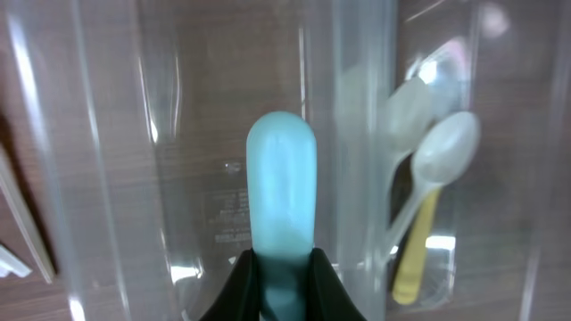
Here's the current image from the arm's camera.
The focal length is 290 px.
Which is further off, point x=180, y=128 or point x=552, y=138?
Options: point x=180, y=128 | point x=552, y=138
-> point x=552, y=138
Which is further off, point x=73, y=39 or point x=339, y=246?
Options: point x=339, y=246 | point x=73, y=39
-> point x=339, y=246
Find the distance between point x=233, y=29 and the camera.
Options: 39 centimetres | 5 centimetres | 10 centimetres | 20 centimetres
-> 20 centimetres
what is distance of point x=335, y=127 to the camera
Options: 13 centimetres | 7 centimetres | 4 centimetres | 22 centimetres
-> 22 centimetres
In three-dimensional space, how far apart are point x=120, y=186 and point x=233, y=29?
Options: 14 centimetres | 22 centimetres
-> 14 centimetres
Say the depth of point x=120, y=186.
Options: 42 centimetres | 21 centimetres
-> 21 centimetres
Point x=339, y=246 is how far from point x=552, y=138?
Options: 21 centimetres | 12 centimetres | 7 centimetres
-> 21 centimetres
